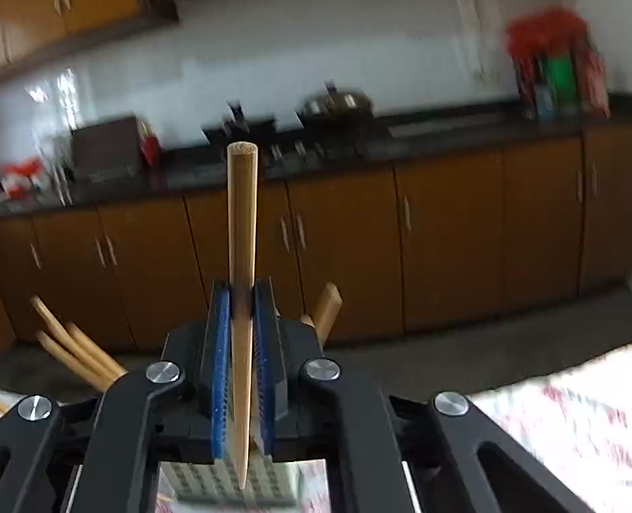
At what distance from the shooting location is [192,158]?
6.186 feet

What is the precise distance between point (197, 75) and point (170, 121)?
0.890 ft

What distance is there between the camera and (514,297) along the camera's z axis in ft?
5.135

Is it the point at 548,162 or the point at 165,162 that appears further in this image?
the point at 165,162

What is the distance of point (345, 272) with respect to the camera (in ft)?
5.012

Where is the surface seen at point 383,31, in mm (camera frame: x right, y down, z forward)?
(351, -1022, 1712)

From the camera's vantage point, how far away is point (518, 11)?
1642 millimetres

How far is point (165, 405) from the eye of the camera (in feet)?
0.240

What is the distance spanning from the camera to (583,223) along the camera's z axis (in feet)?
4.715

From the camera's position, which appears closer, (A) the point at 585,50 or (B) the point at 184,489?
(B) the point at 184,489

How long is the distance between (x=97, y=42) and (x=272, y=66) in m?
0.898

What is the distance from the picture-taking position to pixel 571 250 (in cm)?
148.1

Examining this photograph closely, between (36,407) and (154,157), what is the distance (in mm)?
2016

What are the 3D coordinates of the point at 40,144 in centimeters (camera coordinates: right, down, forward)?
(-148.0, -56.9, 182.7)

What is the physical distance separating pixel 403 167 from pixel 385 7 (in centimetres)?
89.0

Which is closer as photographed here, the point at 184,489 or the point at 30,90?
the point at 184,489

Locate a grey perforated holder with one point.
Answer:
[231, 487]

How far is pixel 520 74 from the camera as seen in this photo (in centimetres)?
167.1
